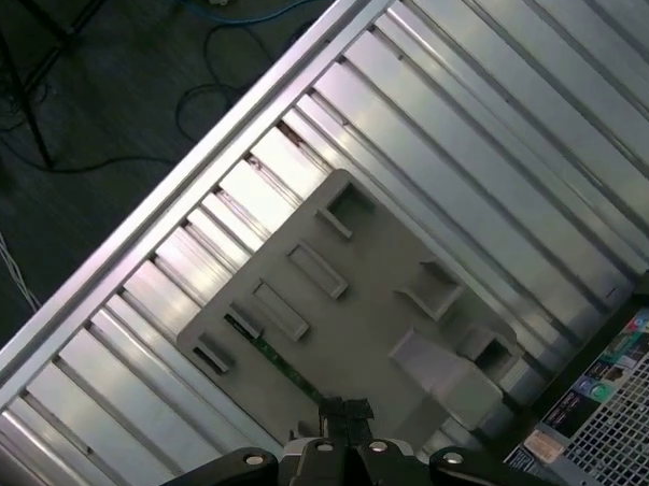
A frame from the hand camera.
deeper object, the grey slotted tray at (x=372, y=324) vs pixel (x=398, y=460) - the grey slotted tray at (x=372, y=324)
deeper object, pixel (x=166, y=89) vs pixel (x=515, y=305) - pixel (x=166, y=89)
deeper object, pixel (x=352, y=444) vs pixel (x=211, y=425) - pixel (x=211, y=425)
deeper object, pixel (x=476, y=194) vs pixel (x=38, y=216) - pixel (x=38, y=216)
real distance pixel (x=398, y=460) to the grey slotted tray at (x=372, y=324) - 25.8 cm
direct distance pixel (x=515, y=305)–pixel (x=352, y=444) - 30.0 cm
